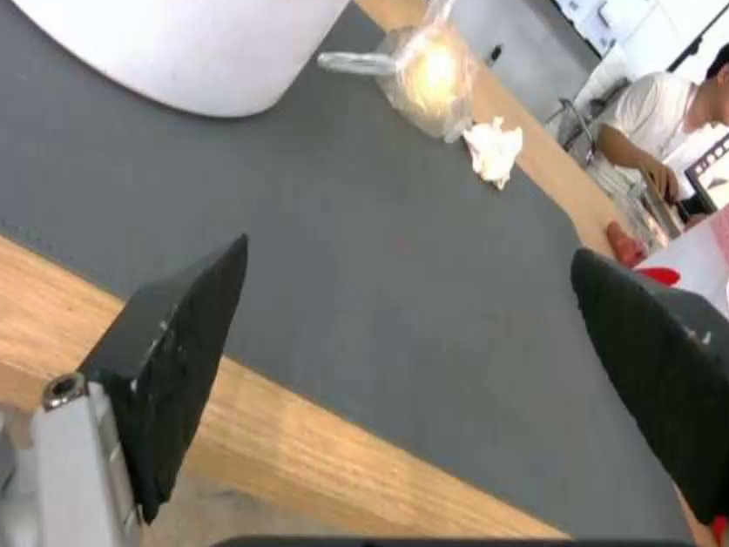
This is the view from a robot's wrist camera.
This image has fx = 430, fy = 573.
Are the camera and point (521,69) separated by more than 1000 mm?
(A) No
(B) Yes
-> (B)
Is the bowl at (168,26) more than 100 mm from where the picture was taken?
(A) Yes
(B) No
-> (A)
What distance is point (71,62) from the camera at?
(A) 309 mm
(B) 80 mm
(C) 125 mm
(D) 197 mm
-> (D)
